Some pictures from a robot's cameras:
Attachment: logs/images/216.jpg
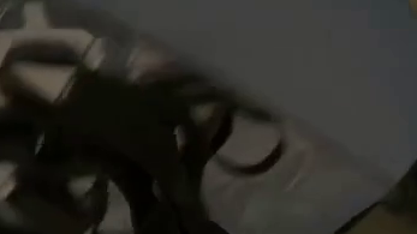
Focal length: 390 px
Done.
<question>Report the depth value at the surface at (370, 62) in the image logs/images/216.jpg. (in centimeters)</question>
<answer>27 cm</answer>
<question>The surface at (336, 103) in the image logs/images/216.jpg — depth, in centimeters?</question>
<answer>27 cm</answer>
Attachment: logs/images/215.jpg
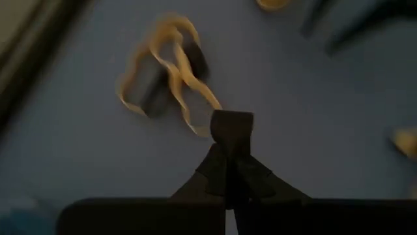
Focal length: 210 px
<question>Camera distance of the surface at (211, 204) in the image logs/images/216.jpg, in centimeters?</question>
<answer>28 cm</answer>
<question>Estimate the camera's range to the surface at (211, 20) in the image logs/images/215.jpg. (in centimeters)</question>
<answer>29 cm</answer>
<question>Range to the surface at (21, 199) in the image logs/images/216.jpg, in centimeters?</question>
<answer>22 cm</answer>
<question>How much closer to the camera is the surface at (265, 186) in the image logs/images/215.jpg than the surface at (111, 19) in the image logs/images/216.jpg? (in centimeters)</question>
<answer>14 cm</answer>
